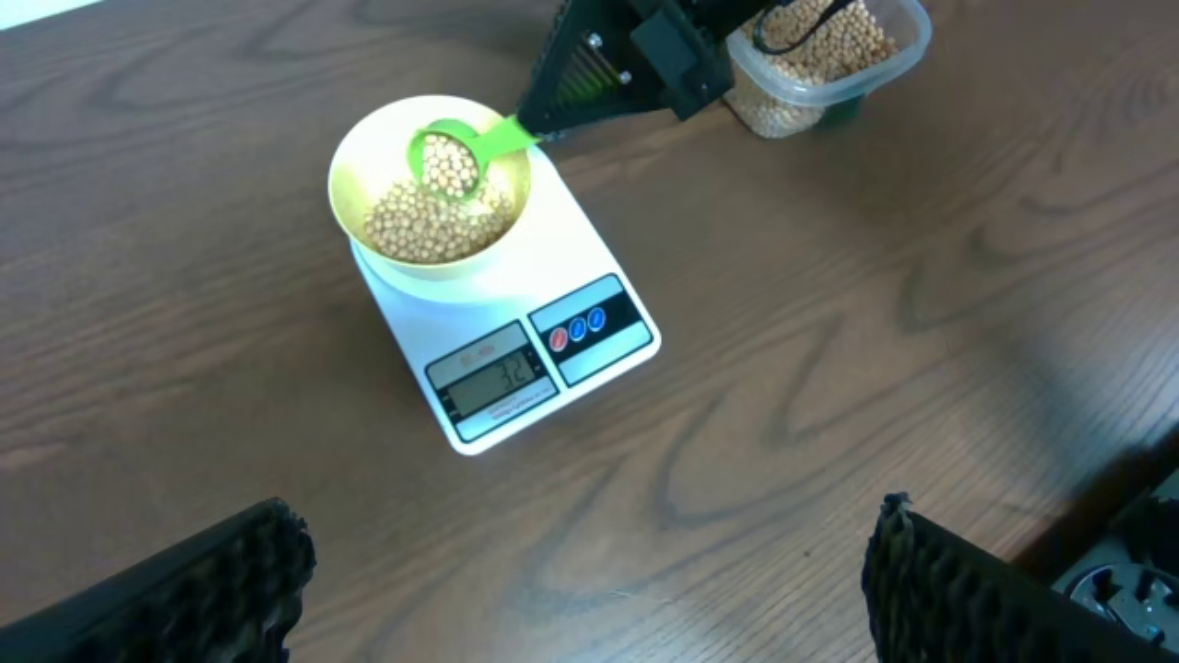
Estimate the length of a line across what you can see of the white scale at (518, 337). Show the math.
Actual size: about 15.0 cm
Edge pixels: (404, 354), (605, 245)
Apparent size = sqrt((605 - 404)^2 + (354 - 245)^2) = 229 px
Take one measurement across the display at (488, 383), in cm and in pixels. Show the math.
Actual size: about 5.2 cm
Edge pixels: (453, 403), (528, 363)
Apparent size = sqrt((528 - 453)^2 + (403 - 363)^2) = 85 px
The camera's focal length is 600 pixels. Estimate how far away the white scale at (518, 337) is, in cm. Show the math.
Distance = focal length * actual size / apparent size = 600 * 15.0 / 229 = 39.3 cm
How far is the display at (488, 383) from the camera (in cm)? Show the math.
Distance = focal length * actual size / apparent size = 600 * 5.2 / 85 = 36.7 cm
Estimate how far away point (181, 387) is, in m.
0.369
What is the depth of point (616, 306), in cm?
39.9
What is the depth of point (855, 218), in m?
0.470
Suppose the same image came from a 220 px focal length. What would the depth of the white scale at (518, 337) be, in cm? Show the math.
Distance = focal length * actual size / apparent size = 220 * 15.0 / 229 = 14.4 cm
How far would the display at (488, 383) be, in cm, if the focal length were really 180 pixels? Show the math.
Distance = focal length * actual size / apparent size = 180 * 5.2 / 85 = 11.0 cm
